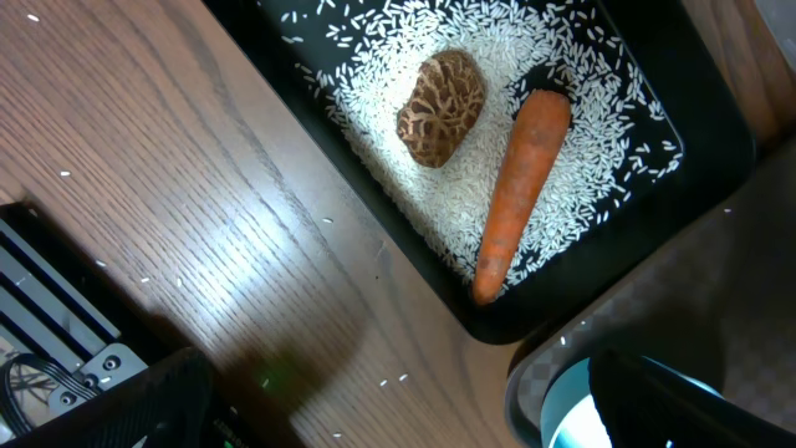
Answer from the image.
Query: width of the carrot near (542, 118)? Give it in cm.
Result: 2.4 centimeters
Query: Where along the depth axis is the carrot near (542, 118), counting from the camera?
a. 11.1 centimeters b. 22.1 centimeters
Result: b
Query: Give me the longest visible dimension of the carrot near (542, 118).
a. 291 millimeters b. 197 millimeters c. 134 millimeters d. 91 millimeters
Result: c
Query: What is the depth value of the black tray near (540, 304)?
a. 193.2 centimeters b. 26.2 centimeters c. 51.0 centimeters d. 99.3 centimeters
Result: b
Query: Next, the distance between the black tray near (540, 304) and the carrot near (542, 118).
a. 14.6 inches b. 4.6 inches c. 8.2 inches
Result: b
